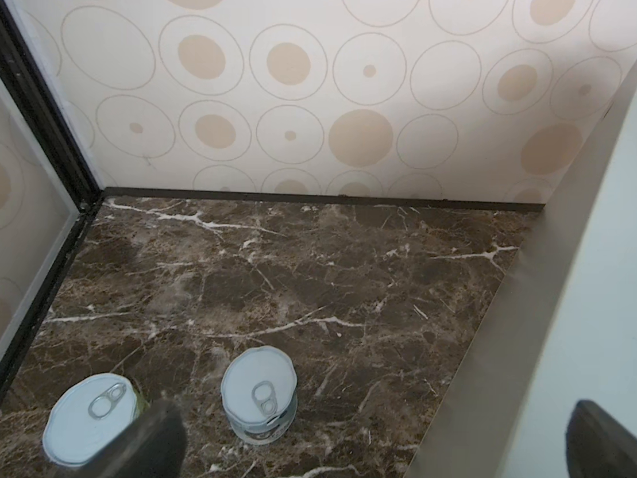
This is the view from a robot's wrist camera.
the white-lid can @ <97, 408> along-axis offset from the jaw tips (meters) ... 0.187
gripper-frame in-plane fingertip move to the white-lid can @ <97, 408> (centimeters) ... 25.7 to the left / 23.5 down
